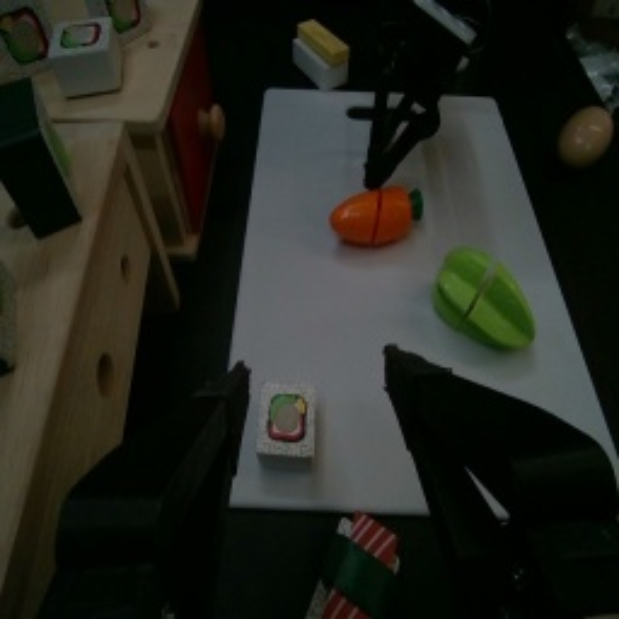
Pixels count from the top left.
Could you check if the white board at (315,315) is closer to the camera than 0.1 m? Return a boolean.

false

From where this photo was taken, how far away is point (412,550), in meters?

Looks like 0.218 m.

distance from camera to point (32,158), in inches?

5.7 in from the camera.

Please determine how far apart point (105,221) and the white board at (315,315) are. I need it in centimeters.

~15.2 cm

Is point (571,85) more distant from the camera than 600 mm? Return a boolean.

false

